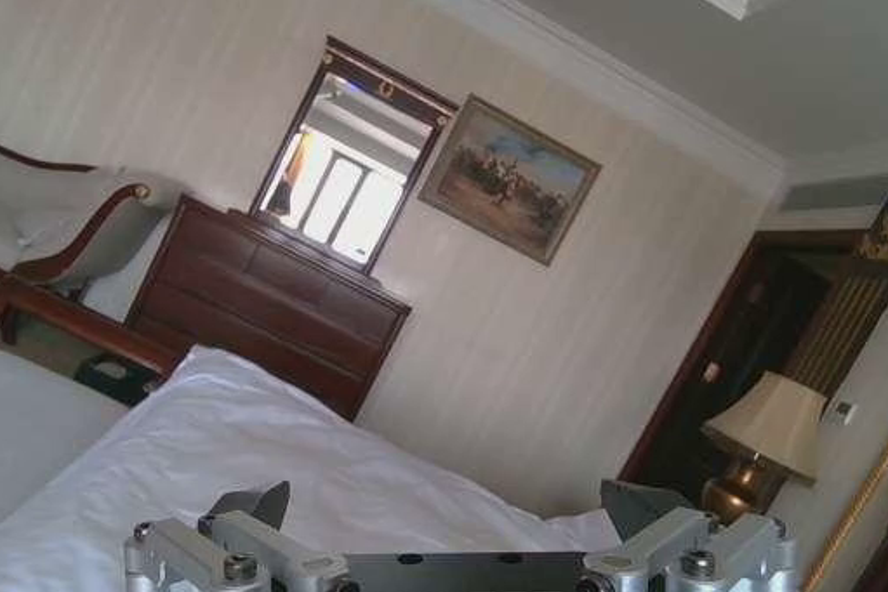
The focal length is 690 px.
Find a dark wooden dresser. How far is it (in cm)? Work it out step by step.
Position in the image: (235, 285)
Endpoints: (156, 255), (379, 366)
Span in pixels = √((379 - 156)² + (366 - 255)²) = 249 px
Real span ≈ 108.5 cm
Distance from the camera = focal length · real span / span in pixels = 690 · 108.5 / 249 = 300.7 cm
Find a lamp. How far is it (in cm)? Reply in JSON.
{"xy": [767, 427], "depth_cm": 237.8}
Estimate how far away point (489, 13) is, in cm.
333.6
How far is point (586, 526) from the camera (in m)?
1.745
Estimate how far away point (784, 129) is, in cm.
323.4
